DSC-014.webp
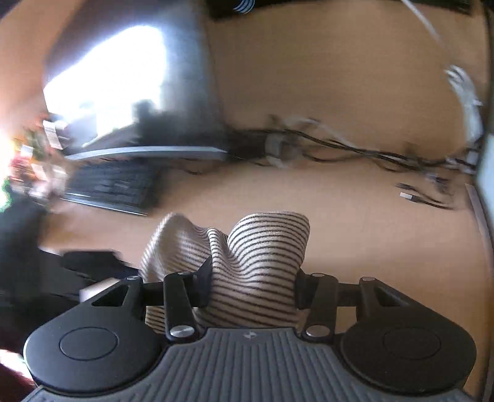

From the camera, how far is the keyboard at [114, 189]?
42.5 cm
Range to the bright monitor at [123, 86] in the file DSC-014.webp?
30.6 cm
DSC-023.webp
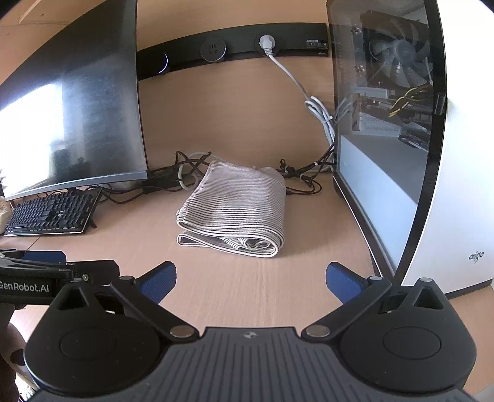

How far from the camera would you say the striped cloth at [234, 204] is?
35.6 cm
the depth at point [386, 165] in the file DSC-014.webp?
33.7 cm
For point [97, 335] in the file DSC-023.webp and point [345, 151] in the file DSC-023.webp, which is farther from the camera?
point [345, 151] in the file DSC-023.webp
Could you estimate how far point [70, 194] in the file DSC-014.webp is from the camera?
50.1 cm
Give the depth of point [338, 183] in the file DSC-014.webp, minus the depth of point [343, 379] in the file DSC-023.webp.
30.1 cm
